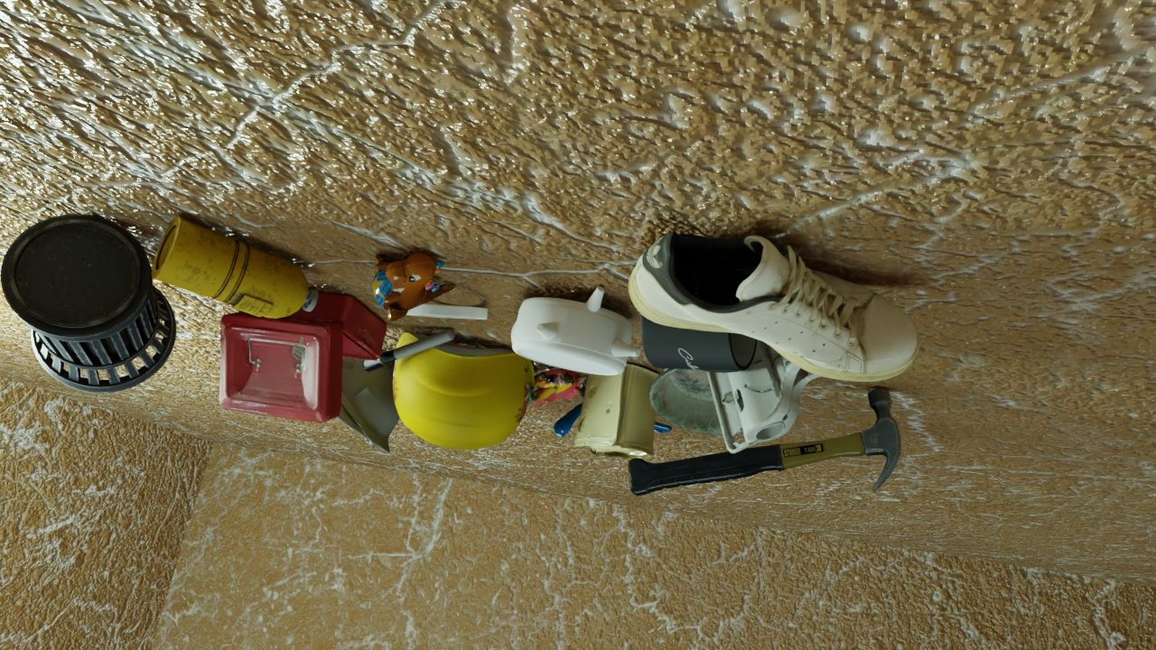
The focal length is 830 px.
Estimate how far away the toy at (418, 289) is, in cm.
86.3
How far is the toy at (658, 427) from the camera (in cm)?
130.5
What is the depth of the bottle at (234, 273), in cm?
89.8
